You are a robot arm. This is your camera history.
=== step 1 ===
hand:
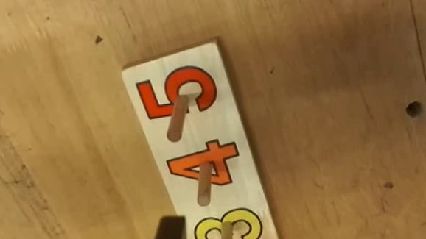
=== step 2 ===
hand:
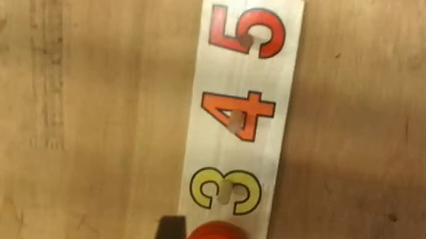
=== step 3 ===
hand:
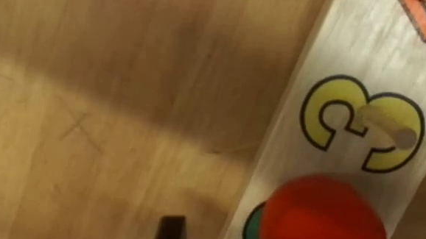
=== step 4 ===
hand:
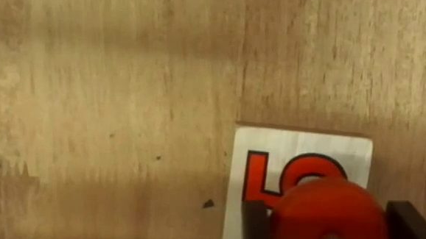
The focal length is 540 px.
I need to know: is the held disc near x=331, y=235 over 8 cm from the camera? Yes
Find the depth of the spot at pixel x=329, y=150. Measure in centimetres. 21.5 cm
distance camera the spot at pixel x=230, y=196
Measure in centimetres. 21.7 cm
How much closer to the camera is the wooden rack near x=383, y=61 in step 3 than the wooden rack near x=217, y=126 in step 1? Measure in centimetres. 13.3 cm
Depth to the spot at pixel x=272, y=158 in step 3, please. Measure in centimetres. 17.5 cm
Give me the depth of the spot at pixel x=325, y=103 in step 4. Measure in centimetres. 21.3 cm
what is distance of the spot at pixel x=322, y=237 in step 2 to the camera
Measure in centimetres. 31.7 cm
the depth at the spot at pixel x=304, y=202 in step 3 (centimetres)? 16.1 cm
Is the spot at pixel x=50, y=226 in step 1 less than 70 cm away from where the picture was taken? Yes
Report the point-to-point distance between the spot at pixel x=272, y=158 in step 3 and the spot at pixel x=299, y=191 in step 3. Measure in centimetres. 1.6 cm
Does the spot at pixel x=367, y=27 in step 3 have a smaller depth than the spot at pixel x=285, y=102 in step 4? Yes
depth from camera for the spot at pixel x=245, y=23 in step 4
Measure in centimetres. 20.8 cm
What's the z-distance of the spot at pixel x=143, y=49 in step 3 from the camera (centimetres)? 17.8 cm
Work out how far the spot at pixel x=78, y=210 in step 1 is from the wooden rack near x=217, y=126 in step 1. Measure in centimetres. 10.5 cm
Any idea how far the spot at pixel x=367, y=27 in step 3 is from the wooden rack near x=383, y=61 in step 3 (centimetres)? 1.2 cm
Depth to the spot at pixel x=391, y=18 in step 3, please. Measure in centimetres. 16.5 cm
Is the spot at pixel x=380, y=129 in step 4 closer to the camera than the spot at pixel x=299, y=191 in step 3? No
